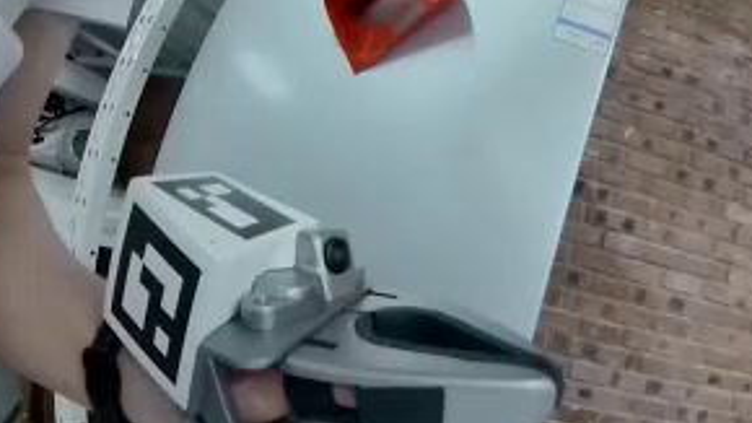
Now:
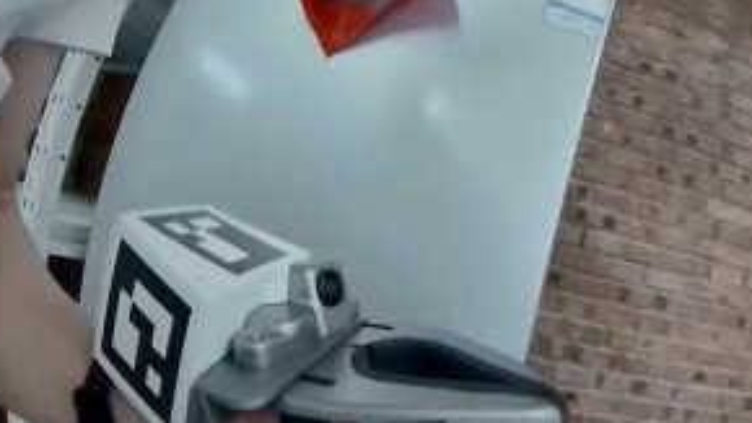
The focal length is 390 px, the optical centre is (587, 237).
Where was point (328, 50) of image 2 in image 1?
[355, 67]
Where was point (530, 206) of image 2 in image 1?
[537, 212]
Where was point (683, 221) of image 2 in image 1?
[702, 225]
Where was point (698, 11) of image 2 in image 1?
[721, 15]
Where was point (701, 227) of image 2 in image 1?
[720, 231]
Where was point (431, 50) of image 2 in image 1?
[450, 66]
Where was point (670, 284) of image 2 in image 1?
[687, 286]
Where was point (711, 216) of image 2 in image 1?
[731, 221]
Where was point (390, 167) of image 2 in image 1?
[411, 175]
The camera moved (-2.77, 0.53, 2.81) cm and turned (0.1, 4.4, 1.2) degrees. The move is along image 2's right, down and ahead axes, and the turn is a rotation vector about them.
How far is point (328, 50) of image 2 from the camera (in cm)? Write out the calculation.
In image 1: (355, 67)
Lens distortion: too large to triangulate
Depth ≈ 31.3 cm
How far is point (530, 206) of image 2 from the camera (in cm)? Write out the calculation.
In image 1: (537, 212)
Lens distortion: small
Corrected for the turn = (537, 212) rotated by (-0.1, -4.4, -1.2) degrees = (506, 214)
Parallax in x = 506 - 530 = -24 px
Pixels from centre = 506 - 587 = -81 px
Depth = (focal length × move right - pixels from centre × move ahead) / parallax = (390 × (-2.77) - (-81) × 2.81) / (-24) = (-1080.3 - (-227.61)) / (-24) = -852.69 / (-24) = 35.5 cm
